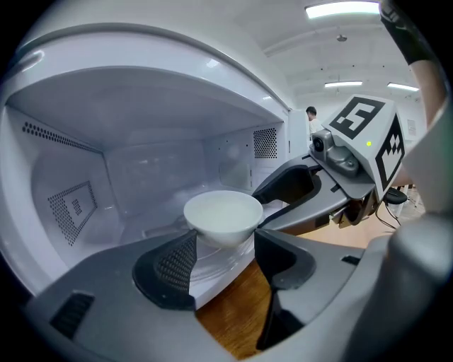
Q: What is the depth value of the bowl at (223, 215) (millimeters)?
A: Looks like 107 mm.
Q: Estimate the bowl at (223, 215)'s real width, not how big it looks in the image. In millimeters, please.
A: Around 77 mm, I'd say.
